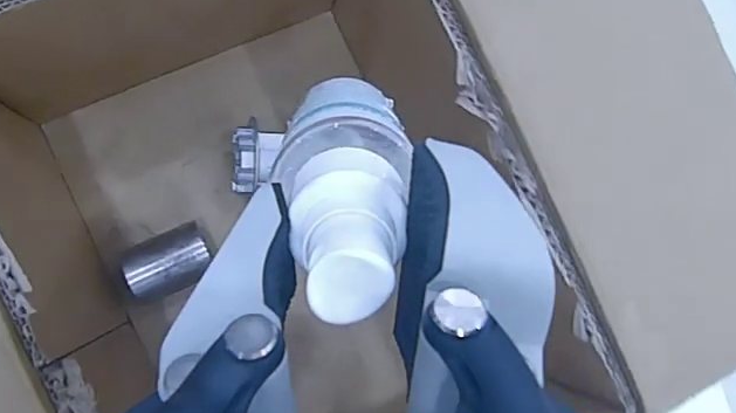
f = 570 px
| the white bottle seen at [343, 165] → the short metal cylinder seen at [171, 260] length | 26.0 centimeters |
